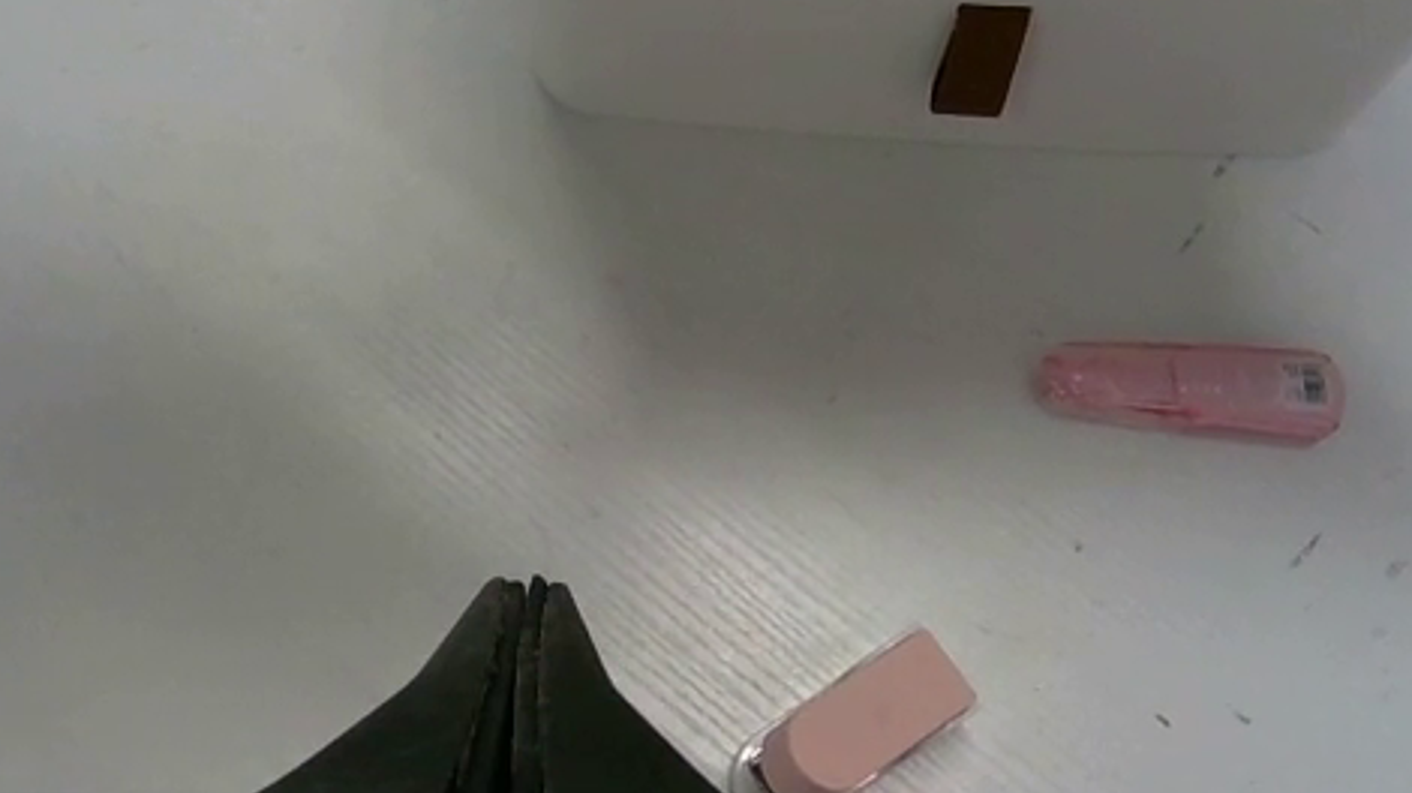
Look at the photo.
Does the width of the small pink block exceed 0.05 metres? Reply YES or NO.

NO

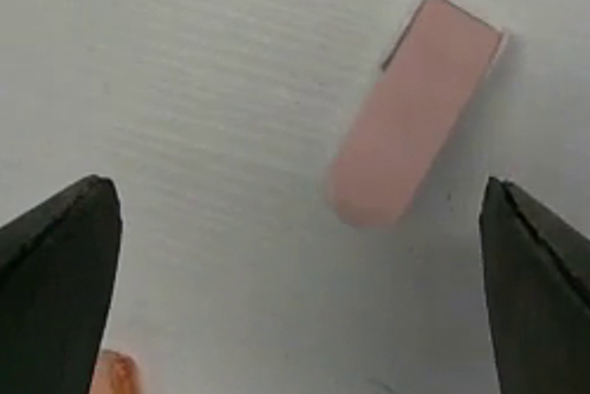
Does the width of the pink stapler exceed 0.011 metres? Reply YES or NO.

YES

